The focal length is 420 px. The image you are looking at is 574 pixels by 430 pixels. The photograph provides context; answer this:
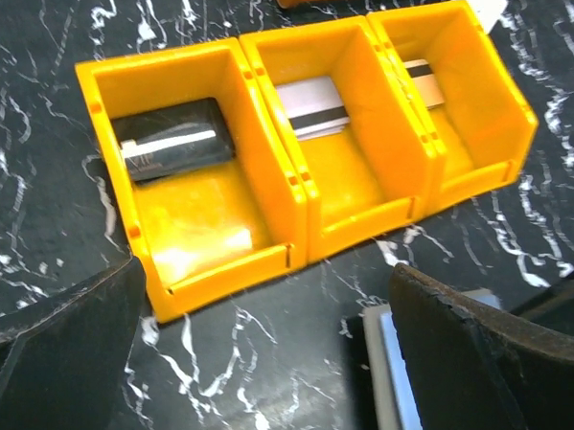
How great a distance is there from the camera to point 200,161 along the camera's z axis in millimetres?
344

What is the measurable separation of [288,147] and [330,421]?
0.218 metres

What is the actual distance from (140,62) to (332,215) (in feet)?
0.664

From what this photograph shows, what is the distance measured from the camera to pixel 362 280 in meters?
0.373

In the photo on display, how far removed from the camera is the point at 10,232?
300 millimetres

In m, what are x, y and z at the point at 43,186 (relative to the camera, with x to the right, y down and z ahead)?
(-0.192, -0.023, 0.316)

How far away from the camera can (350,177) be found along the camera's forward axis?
1.302 feet

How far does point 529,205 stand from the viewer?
0.457 m

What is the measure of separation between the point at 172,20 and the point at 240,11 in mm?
70

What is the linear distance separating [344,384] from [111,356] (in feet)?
0.864

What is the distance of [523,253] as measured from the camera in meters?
0.435

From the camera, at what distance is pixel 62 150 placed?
12.91 inches

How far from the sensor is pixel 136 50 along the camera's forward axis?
373 mm

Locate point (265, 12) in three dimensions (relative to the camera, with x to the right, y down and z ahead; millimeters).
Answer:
(-22, -209, 428)

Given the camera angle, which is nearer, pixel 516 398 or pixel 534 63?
pixel 516 398

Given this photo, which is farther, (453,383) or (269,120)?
(269,120)

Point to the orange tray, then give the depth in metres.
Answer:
(268, 175), 0.315 metres
